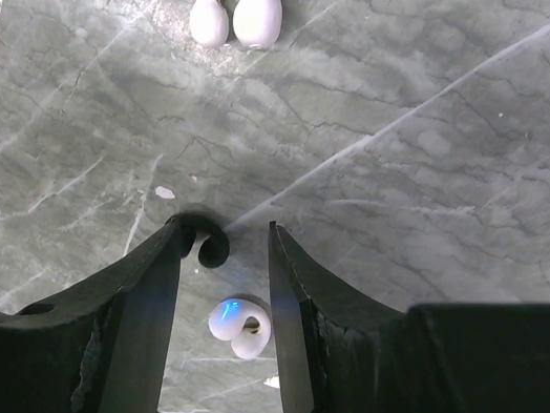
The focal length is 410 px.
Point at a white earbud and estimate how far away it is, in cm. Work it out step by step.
Pixel: (256, 19)
Opposite edges: (193, 6), (282, 8)
Size in pixels = √((282 − 193)² + (8 − 6)²) = 89 px
Physical size ≈ 2.6 cm
Distance from the camera = focal length × physical size ÷ size in pixels = 410 × 2.6 ÷ 89 = 12.0 cm
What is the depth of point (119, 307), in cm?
7.8
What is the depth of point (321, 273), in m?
0.097
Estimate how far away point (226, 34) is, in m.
0.124
